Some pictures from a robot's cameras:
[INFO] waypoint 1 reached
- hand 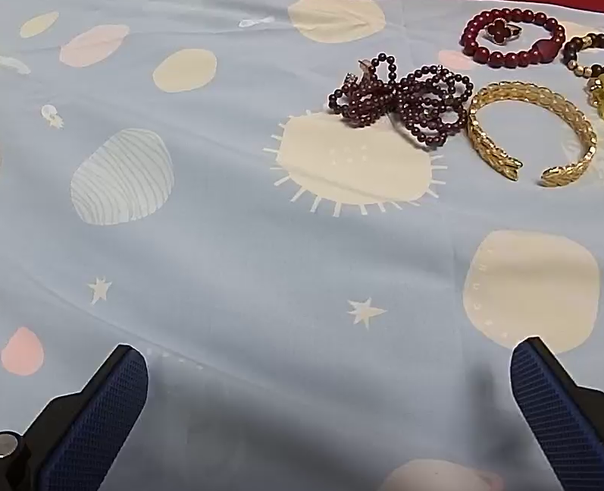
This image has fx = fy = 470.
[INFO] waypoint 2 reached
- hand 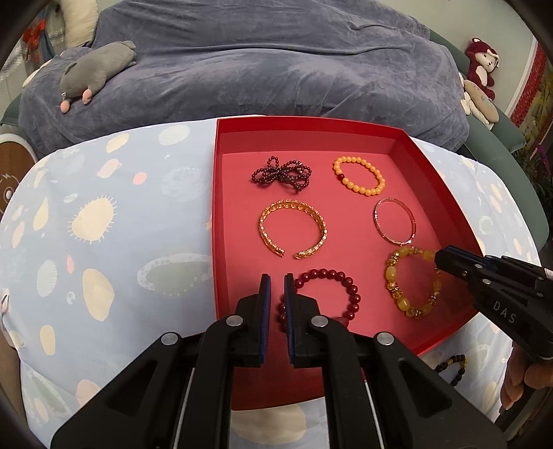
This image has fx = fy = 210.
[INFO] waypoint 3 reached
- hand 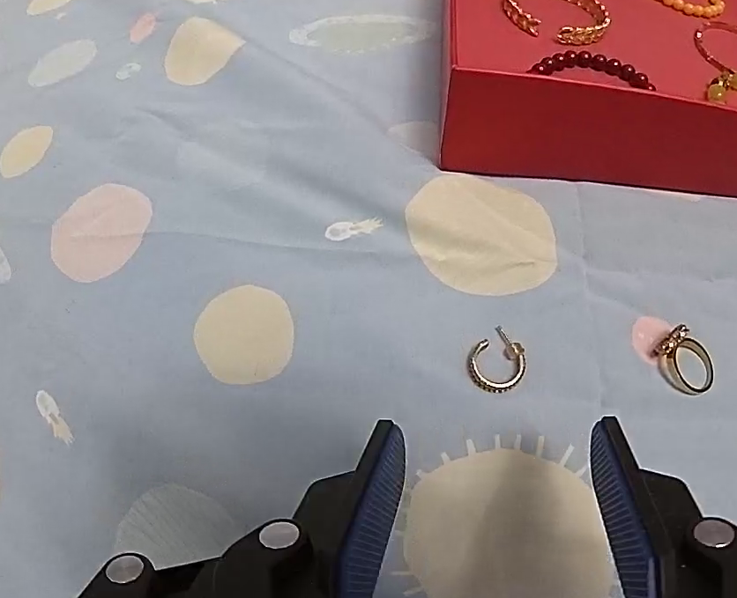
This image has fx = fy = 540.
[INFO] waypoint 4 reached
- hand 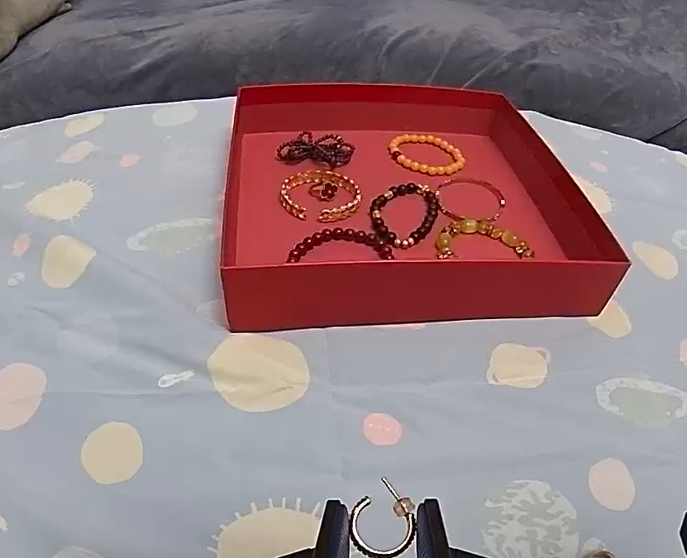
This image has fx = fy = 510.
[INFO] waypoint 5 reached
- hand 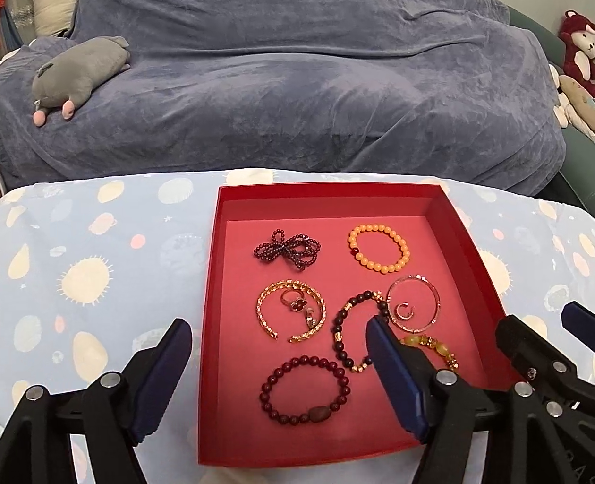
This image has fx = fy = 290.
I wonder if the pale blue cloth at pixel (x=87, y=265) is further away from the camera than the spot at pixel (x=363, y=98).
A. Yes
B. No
B
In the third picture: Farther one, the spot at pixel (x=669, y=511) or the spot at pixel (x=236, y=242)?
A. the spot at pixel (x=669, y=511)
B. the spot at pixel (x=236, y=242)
B
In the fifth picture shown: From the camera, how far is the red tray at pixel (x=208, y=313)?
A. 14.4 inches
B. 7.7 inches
B
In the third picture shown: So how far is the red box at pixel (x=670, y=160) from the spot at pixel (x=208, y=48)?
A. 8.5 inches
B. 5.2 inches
A
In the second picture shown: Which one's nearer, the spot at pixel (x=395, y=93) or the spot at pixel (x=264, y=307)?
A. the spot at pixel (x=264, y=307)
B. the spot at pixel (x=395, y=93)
A
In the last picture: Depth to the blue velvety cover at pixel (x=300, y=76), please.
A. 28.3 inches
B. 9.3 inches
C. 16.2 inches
A
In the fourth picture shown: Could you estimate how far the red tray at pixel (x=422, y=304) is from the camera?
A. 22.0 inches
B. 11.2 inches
B
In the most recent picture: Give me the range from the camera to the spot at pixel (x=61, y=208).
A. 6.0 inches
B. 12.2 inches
B
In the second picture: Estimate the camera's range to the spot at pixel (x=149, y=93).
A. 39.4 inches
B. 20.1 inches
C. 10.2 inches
B
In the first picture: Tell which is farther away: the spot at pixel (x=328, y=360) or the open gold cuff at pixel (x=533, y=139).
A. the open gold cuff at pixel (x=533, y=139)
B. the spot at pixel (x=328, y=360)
A
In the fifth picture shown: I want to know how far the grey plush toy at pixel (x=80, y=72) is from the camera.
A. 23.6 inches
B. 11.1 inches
A
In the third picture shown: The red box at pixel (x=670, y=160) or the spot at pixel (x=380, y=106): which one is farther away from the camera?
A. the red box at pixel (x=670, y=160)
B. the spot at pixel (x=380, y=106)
B
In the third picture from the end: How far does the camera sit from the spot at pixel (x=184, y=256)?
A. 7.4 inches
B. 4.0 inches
A
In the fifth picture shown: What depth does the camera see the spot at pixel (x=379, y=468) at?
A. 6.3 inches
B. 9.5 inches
A
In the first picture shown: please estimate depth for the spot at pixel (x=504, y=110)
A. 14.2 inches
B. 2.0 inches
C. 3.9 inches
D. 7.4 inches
D
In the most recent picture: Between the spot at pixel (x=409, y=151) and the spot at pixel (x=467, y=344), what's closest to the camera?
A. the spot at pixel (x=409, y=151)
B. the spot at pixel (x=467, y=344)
B
